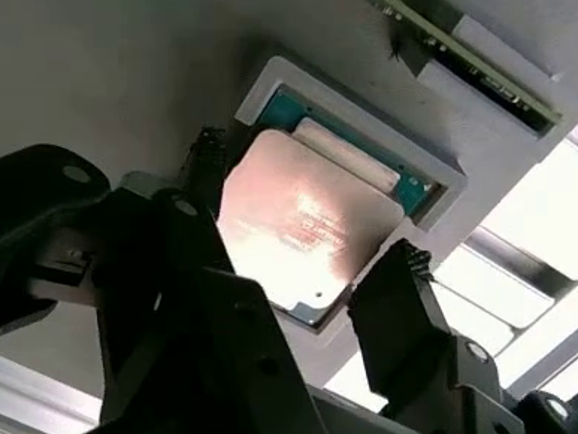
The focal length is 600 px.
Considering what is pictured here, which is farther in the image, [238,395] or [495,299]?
[495,299]

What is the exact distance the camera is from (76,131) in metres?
0.15

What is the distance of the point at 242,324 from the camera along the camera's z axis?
0.273ft

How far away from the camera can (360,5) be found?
5.51 inches

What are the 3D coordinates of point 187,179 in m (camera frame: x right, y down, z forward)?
(-0.022, -0.008, 0.130)

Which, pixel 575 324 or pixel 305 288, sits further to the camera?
pixel 575 324

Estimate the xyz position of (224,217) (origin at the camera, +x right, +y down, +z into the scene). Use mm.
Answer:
(-16, 0, 150)

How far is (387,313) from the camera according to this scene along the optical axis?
0.14 meters

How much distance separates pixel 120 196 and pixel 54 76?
56mm

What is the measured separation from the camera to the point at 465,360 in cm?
11.4

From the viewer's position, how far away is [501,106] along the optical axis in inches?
5.06

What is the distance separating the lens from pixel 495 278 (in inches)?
7.29

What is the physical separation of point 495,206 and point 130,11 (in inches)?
4.20

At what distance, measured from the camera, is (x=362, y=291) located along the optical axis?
153 millimetres

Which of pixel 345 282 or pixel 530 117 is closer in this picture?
pixel 530 117

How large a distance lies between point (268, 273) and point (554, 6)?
9.3 centimetres

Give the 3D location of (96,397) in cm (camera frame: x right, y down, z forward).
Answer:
(-6.8, 6.4, 20.2)

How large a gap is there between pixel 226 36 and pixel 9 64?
54 millimetres

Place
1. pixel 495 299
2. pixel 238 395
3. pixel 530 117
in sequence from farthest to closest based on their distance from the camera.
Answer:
pixel 495 299 > pixel 530 117 > pixel 238 395

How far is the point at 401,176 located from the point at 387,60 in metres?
0.03

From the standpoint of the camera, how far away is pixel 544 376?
205 millimetres

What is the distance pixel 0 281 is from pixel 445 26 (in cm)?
9.8

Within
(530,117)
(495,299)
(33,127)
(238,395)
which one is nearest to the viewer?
(238,395)
